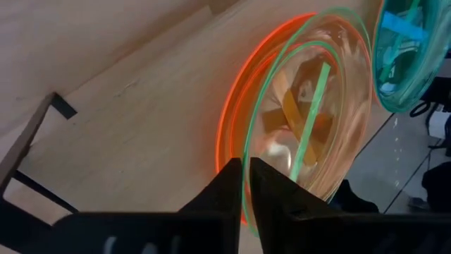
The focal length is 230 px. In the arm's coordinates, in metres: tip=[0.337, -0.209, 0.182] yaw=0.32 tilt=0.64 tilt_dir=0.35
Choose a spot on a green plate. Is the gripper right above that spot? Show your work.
Green plate: at (309, 106)
Spot straight below the gripper: (210, 146)
Error right in the image: about 0.080 m
Error up in the image: about 0.015 m
Image right, in the arm's axes = (cos(yaw), sin(yaw)) = (cos(0.32), sin(0.32)) = (0.949, 0.315)
Image up, in the arm's axes = (-sin(yaw), cos(yaw)) = (-0.315, 0.949)
Move = error right * image right + error up * image up = 0.080 * (0.949, 0.315) + 0.015 * (-0.315, 0.949) = (0.071, 0.039) m
Goal = tip + move = (0.337, -0.209) + (0.071, 0.039) = (0.408, -0.170) m
Distance to move = sqrt(0.071^2 + 0.039^2) = 0.081 m
Lined up (within 0.02 m)? 0.081 >= 0.02, so no
